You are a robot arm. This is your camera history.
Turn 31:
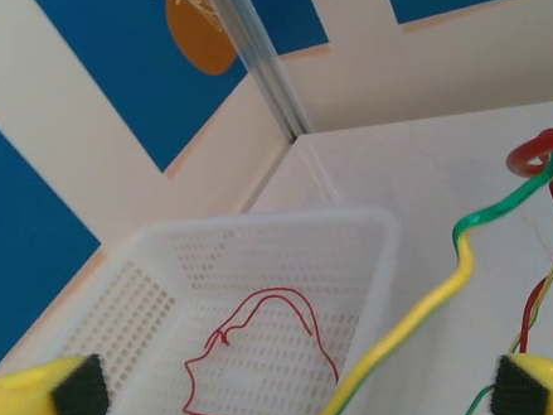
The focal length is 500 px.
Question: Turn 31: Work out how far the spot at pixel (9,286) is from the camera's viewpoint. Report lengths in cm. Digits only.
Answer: 49.4

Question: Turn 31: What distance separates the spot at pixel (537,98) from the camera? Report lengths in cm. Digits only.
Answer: 65.4

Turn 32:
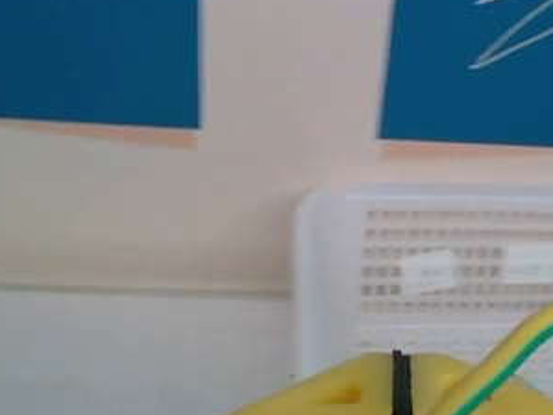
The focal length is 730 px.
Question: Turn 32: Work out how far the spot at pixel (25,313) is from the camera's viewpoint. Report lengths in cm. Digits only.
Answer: 55.3

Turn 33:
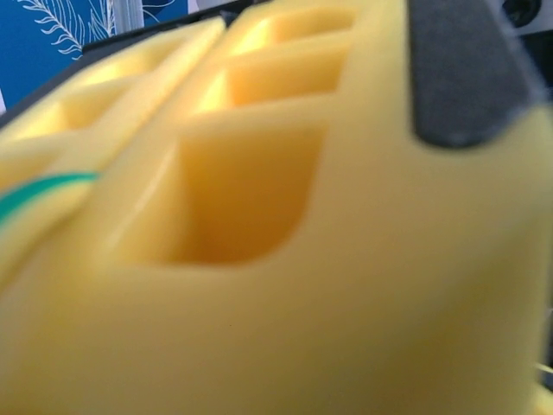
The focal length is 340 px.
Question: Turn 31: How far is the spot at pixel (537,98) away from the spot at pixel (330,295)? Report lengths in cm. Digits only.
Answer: 40.7

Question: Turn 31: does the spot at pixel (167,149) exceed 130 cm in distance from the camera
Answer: no

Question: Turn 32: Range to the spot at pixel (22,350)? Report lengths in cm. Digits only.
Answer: 52.3

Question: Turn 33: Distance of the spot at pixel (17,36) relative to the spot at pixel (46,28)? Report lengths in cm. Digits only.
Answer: 5.1

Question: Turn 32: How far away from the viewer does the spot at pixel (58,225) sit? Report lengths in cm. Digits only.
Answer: 56.7

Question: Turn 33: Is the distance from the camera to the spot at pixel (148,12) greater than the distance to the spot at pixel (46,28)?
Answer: yes

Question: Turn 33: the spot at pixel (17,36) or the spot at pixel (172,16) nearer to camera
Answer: spot at pixel (17,36)

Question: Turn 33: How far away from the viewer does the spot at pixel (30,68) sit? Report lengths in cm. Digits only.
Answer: 50.3

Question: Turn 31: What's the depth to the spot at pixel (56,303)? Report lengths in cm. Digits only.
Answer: 53.0

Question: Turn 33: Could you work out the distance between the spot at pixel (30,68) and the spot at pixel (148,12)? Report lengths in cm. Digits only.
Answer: 26.0

